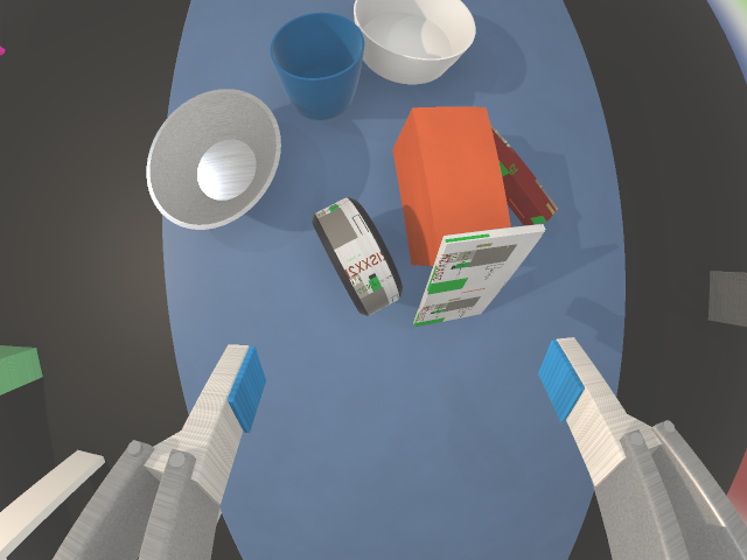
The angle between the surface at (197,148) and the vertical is 35°.
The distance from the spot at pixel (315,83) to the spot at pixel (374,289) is 15.2cm.
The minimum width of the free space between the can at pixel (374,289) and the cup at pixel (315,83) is 8.4cm.
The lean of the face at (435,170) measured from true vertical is 90°.
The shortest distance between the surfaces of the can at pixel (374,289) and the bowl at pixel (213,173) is 4.0cm.
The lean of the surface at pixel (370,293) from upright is 54°.
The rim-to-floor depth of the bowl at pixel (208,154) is 4.2cm.
